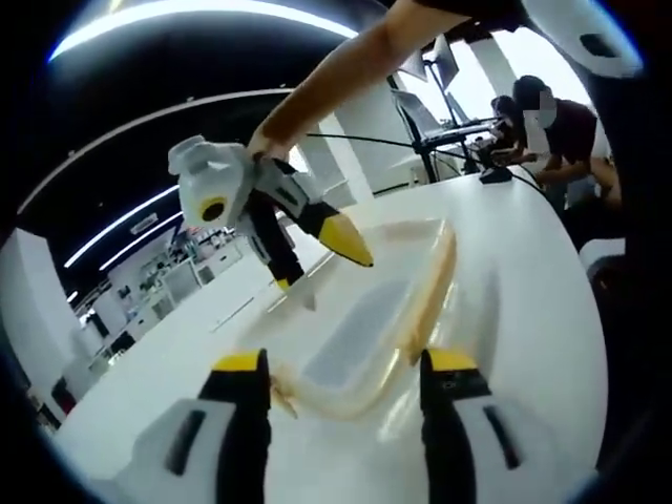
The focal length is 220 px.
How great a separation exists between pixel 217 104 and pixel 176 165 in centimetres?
331.1

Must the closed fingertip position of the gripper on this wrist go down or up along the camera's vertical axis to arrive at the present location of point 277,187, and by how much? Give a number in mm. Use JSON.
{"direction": "up", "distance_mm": 105}

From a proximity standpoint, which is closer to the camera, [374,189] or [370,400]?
[370,400]

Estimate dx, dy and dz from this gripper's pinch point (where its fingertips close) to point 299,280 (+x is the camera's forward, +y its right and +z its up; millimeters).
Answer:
(108, -40, 19)

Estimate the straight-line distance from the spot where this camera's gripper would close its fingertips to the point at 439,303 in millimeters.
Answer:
69

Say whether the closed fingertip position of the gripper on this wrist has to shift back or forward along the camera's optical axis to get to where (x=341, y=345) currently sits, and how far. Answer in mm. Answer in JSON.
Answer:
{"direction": "forward", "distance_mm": 91}

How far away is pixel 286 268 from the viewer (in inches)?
9.32

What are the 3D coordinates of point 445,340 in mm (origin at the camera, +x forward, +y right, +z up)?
(166, 92, -78)

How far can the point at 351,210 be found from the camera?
0.870m

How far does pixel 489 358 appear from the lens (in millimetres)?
125

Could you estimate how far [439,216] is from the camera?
0.416 metres

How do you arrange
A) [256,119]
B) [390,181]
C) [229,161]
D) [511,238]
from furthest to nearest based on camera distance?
1. [390,181]
2. [256,119]
3. [511,238]
4. [229,161]

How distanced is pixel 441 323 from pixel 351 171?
4.285m

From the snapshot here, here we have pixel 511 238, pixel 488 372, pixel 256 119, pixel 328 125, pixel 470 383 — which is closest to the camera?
pixel 470 383

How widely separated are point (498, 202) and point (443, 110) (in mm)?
4109

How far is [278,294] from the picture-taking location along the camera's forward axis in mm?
431

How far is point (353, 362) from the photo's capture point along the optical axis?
0.189m

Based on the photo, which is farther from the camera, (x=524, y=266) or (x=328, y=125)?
(x=328, y=125)

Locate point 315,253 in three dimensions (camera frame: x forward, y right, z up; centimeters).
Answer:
(56.5, -6.2, -0.6)

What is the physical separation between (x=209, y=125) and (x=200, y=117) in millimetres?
388

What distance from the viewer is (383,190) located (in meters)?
4.911

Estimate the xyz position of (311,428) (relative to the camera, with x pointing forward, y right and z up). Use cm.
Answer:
(13.8, -2.3, -14.6)

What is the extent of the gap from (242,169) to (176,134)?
349.6 centimetres

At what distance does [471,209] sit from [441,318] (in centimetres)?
28.3

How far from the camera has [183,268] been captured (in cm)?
171.3

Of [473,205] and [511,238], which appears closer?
[511,238]

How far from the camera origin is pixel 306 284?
0.766 ft
